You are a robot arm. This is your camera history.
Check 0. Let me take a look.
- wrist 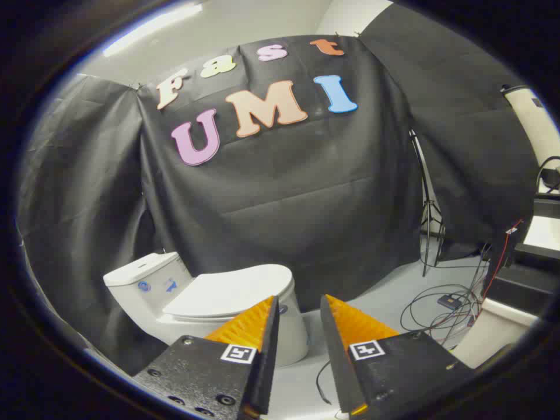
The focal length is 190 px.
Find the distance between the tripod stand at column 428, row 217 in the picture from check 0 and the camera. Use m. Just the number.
0.815
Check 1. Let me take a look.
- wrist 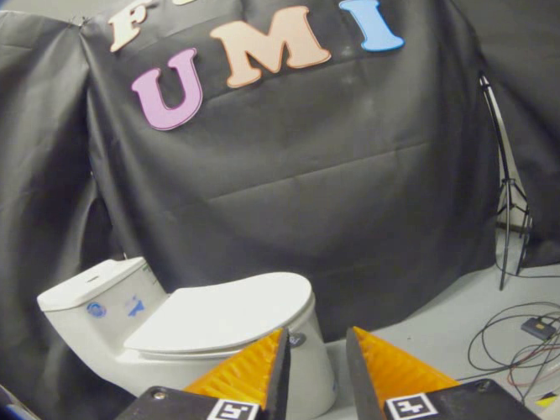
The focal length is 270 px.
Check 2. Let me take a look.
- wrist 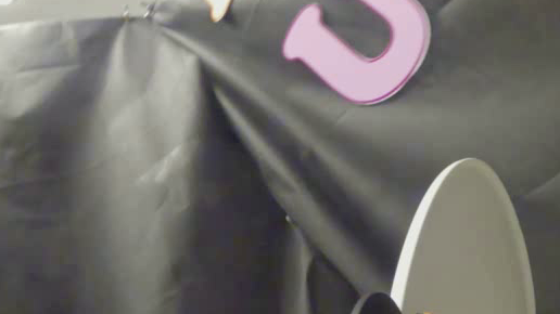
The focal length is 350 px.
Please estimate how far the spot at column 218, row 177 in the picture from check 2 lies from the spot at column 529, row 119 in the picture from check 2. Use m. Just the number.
0.512
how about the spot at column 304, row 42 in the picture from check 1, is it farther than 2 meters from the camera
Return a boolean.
False
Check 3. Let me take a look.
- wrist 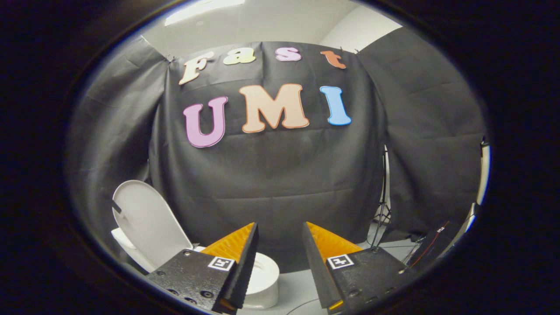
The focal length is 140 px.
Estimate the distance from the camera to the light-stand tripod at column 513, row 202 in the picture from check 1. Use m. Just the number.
0.794
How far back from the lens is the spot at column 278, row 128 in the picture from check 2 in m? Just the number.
0.689
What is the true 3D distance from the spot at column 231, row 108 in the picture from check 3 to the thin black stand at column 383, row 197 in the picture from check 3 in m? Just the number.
1.167
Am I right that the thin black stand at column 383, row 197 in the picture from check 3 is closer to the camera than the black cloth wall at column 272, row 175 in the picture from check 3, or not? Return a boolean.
False
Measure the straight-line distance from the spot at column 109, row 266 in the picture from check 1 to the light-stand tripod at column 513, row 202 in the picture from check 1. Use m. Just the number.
1.422
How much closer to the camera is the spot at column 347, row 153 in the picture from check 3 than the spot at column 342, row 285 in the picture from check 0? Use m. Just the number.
0.179
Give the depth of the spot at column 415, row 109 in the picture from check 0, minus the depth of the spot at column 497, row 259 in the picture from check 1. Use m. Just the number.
-0.249
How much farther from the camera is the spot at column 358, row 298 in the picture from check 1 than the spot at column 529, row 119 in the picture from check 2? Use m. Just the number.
0.464
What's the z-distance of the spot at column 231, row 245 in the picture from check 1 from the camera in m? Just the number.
0.851
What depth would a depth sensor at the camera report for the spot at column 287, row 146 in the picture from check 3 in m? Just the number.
0.663
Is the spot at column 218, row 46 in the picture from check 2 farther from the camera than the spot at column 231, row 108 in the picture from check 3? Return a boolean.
True
